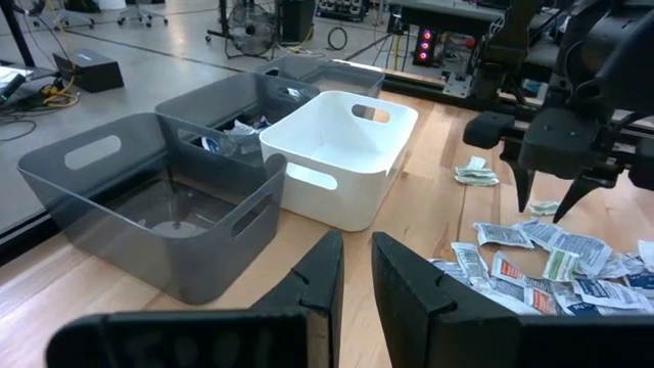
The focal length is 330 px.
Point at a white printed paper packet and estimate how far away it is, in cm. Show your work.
Location: (507, 235)
Opposite edges: (478, 233), (528, 237)
Apparent size = √((528 - 478)² + (237 - 233)²) = 50 px
Physical size ≈ 5.9 cm
Depth = focal length × physical size / apparent size = 330 × 5.9 / 50 = 38.9 cm
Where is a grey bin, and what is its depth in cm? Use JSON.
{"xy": [161, 205], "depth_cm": 37.9}
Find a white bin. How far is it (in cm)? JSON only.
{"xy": [343, 149], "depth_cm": 51.2}
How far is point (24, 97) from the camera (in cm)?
259.8
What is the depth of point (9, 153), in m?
2.00
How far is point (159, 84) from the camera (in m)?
3.01
